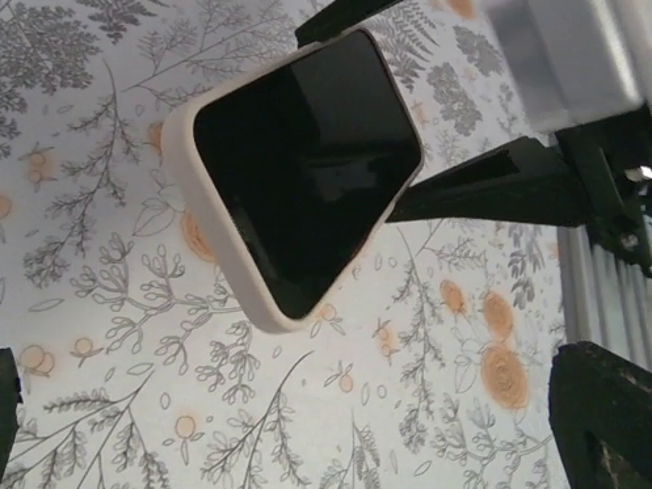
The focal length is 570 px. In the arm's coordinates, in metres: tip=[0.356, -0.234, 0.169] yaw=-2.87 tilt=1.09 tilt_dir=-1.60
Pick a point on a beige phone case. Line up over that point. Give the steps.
Beige phone case: pixel (184, 164)
Spot straight below the gripper: (76, 465)
Error right in the picture ≈ -0.009 m (as if seen from straight overhead; perspective puts the point's pixel right of the landing spot)
Error up in the picture ≈ 0.063 m
Picture right, in the arm's axes = (cos(yaw), sin(yaw)) = (cos(-2.87), sin(-2.87)) = (-0.963, -0.268)
Picture up, in the arm's axes = (-sin(yaw), cos(yaw)) = (0.268, -0.963)
Move = error right × picture right + error up × picture up = -0.009 × (-0.963, -0.268) + 0.063 × (0.268, -0.963) = (0.026, -0.058) m
Target = tip + move = (0.356, -0.234) + (0.026, -0.058) = (0.382, -0.292) m
Distance to move = √(0.026² + (-0.058)²) = 0.064 m
Lined up before moving (within 0.02 m)? 0.064 ≥ 0.02, so no
